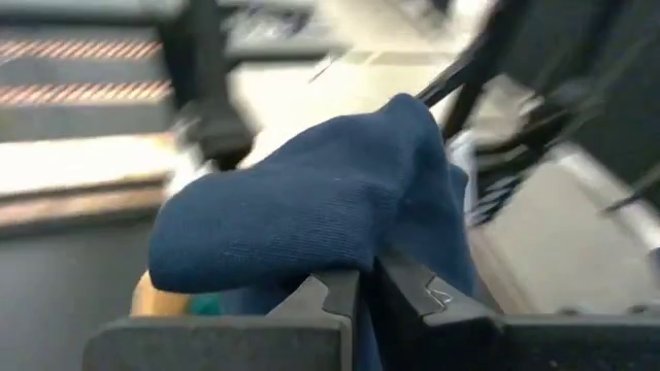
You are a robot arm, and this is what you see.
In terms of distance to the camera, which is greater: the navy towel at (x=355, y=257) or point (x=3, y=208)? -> point (x=3, y=208)
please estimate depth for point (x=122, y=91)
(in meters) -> 0.701 metres
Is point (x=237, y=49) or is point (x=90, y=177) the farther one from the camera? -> point (x=237, y=49)
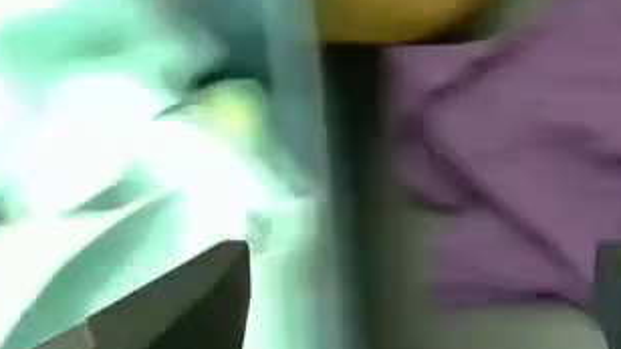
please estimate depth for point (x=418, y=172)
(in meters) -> 0.318 metres
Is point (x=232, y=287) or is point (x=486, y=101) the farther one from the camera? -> point (x=486, y=101)
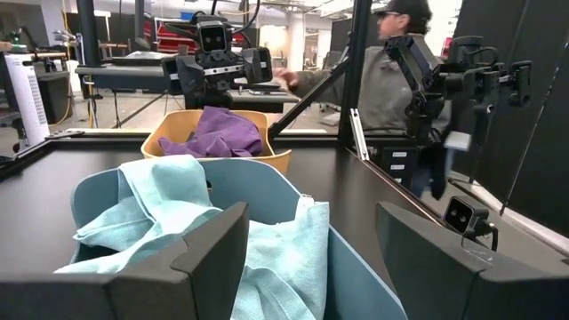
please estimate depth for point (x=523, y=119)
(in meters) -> 2.414 metres
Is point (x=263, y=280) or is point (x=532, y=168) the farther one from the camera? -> point (x=532, y=168)
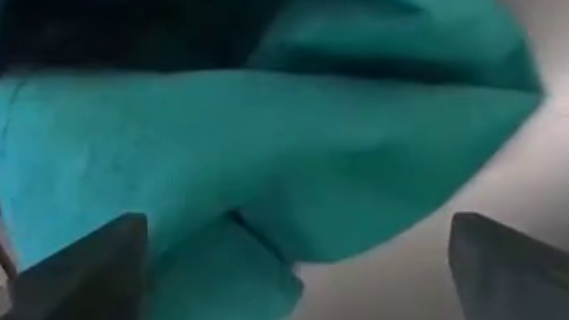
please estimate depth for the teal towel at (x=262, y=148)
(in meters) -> 0.146 metres
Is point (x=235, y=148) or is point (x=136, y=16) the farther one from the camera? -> point (x=136, y=16)
